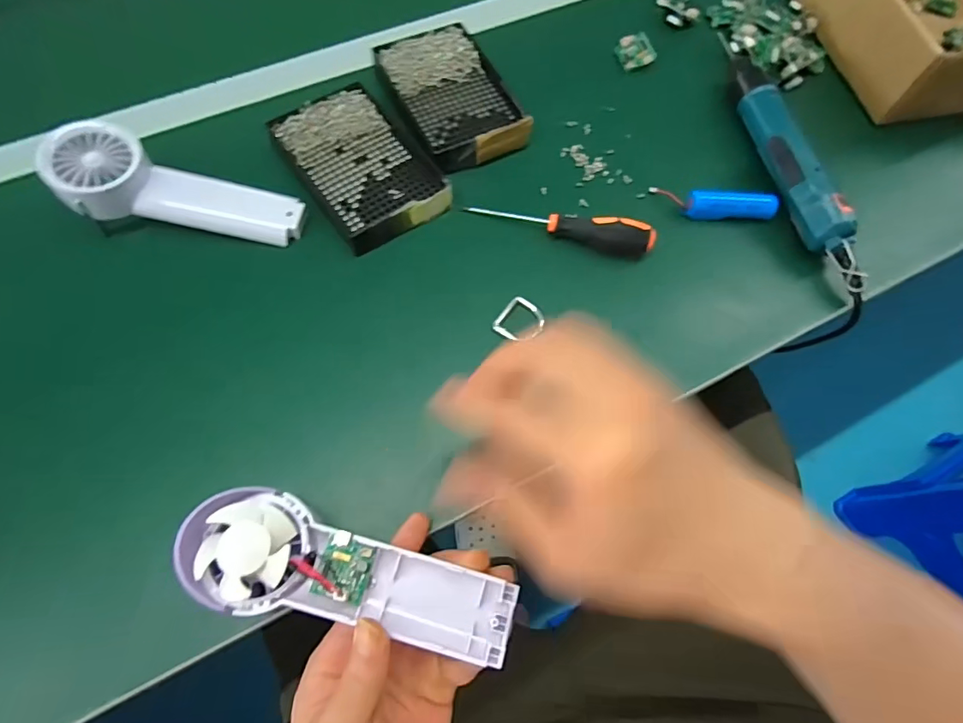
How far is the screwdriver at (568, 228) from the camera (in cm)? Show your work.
Opposite edges: (463, 211), (655, 243)
Actual size across the line of sight ≈ 14.9 cm
Size in the image = √((655 - 463)² + (243 - 211)²) = 195 px
Focal length ≈ 500 px
Depth = focal length × actual size / size in the image = 500 × 14.9 / 195 = 38.2 cm
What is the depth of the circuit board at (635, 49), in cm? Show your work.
Opposite edges: (617, 60), (651, 43)
Actual size across the line of sight ≈ 3.5 cm
Size in the image = √((651 - 617)² + (60 - 43)²) = 38 px
Depth = focal length × actual size / size in the image = 500 × 3.5 / 38 = 46.1 cm
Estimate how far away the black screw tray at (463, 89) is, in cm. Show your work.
Opposite edges: (407, 37), (497, 159)
Actual size across the line of sight ≈ 13.0 cm
Size in the image = √((497 - 407)² + (159 - 37)²) = 152 px
Depth = focal length × actual size / size in the image = 500 × 13.0 / 152 = 42.8 cm
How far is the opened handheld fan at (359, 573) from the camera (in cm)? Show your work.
Opposite edges: (176, 535), (514, 607)
Actual size across the line of sight ≈ 18.4 cm
Size in the image = √((514 - 176)² + (607 - 535)²) = 346 px
Depth = focal length × actual size / size in the image = 500 × 18.4 / 346 = 26.6 cm
